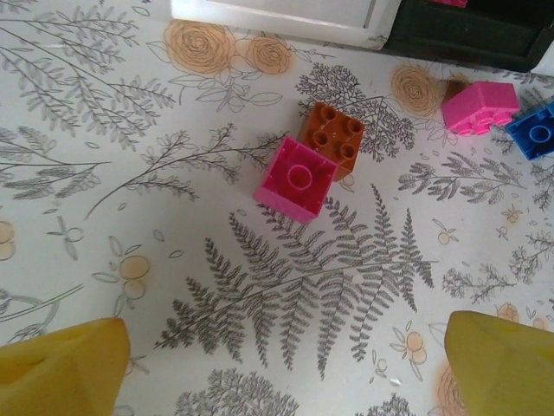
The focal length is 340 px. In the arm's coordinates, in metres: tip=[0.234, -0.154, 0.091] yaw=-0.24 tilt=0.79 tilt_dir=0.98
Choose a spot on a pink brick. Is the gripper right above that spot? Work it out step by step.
Pink brick: pixel (295, 179)
Spot straight below the gripper: (235, 320)
Error right in the picture ~ 0.025 m
Error up in the picture ~ 0.068 m
Picture right, in the arm's axes = (cos(yaw), sin(yaw)) = (cos(-0.24), sin(-0.24)) = (0.971, -0.238)
Picture up, in the arm's axes = (-sin(yaw), cos(yaw)) = (0.238, 0.971)
Move = error right * picture right + error up * picture up = 0.025 * (0.971, -0.238) + 0.068 * (0.238, 0.971) = (0.040, 0.060) m
New position = tip + move = (0.234, -0.154) + (0.040, 0.060) = (0.274, -0.094) m
Length of the move = sqrt(0.040**2 + 0.060**2) = 0.072 m
Lined up (within 0.02 m)? 0.072 >= 0.02, so no
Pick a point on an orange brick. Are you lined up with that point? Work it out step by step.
Orange brick: pixel (333, 139)
Spot straight below the gripper: (235, 320)
Error right in the picture ~ 0.047 m
Error up in the picture ~ 0.093 m
Picture right, in the arm's axes = (cos(yaw), sin(yaw)) = (cos(-0.24), sin(-0.24)) = (0.971, -0.238)
Picture up, in the arm's axes = (-sin(yaw), cos(yaw)) = (0.238, 0.971)
Move = error right * picture right + error up * picture up = 0.047 * (0.971, -0.238) + 0.093 * (0.238, 0.971) = (0.068, 0.079) m
New position = tip + move = (0.234, -0.154) + (0.068, 0.079) = (0.302, -0.075) m
Length of the move = sqrt(0.068**2 + 0.079**2) = 0.104 m
Lined up (within 0.02 m)? 0.104 >= 0.02, so no
